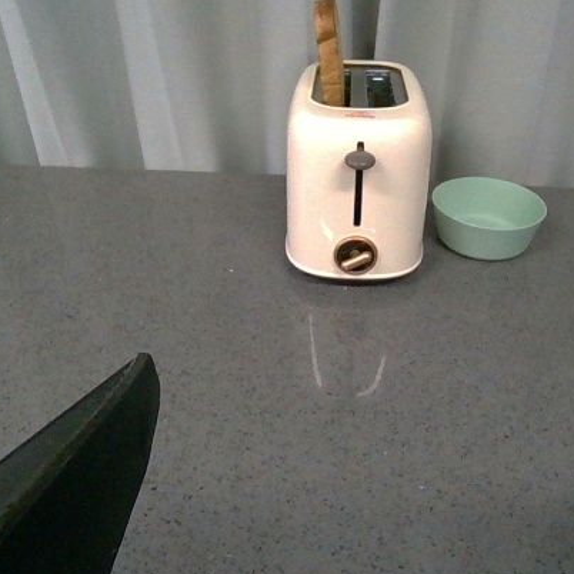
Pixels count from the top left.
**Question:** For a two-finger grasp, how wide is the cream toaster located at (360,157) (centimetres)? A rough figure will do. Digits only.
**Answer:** 12

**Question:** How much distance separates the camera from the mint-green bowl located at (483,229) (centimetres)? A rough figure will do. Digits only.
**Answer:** 56

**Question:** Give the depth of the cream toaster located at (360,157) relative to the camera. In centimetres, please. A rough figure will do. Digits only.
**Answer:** 46

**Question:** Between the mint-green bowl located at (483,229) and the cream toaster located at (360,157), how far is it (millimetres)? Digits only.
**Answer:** 171

